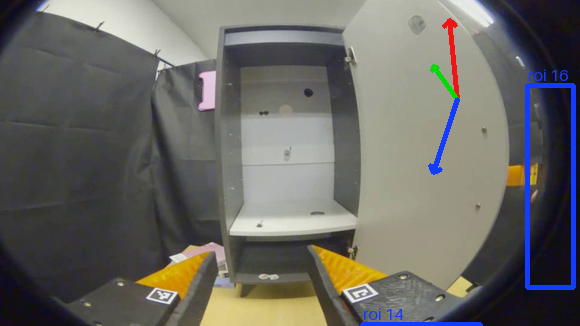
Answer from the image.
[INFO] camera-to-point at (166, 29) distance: 1.470 metres
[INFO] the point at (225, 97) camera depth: 0.482 metres
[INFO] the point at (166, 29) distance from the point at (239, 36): 2.259 metres
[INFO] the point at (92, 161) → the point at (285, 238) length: 1.036 metres
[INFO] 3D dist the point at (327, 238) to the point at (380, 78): 0.732 metres
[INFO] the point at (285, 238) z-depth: 0.790 metres
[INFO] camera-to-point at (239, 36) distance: 0.449 metres
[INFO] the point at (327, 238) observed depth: 0.793 metres
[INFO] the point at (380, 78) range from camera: 0.363 metres
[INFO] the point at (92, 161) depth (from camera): 0.555 metres
